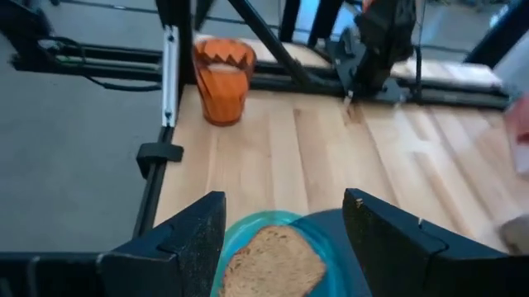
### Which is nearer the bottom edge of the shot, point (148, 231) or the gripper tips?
point (148, 231)

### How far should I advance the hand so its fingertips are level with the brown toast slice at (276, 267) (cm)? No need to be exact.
14 centimeters

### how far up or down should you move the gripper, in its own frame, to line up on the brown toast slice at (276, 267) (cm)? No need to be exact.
down by 17 centimeters

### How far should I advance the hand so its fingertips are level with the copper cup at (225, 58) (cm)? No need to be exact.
33 centimeters

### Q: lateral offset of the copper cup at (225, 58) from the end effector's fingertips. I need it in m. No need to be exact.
left by 0.07 meters

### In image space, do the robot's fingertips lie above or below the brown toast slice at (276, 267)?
above

